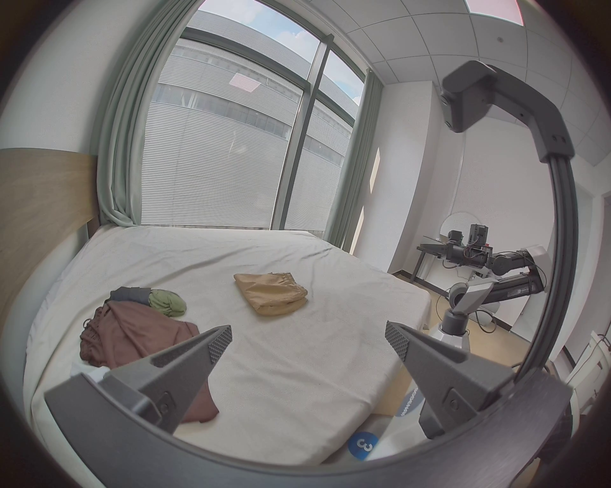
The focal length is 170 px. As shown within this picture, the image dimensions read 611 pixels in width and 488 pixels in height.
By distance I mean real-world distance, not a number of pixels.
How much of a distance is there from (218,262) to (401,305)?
3.252 ft

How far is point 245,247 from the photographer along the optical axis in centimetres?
104.5

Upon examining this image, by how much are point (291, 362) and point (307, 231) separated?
5.764 ft

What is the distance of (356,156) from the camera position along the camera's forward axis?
1.97m

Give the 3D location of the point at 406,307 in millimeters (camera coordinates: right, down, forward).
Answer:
(553, 342, 777)

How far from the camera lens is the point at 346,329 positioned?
1.831 feet

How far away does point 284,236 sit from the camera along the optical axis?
1.56 metres

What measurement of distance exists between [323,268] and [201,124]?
57.85 inches

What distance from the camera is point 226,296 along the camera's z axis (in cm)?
56.8

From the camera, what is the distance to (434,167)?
203.1 centimetres

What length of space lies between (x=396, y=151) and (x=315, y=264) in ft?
6.47

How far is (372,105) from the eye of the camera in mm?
1828

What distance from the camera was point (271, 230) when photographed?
5.990 ft

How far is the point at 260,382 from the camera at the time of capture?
308mm

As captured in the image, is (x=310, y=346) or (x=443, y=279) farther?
(x=443, y=279)

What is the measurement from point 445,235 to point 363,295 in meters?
2.19

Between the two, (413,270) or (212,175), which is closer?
(212,175)

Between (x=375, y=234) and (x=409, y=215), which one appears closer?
(x=409, y=215)

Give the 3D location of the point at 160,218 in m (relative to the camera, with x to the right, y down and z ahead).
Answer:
(-1.164, -0.207, 1.056)

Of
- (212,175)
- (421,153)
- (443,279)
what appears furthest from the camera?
(443,279)

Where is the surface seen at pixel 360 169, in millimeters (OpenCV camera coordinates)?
(766, -1034, 2092)

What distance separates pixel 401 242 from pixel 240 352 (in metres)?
2.20

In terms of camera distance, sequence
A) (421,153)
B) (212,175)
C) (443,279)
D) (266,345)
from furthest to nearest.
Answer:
(443,279) → (421,153) → (212,175) → (266,345)
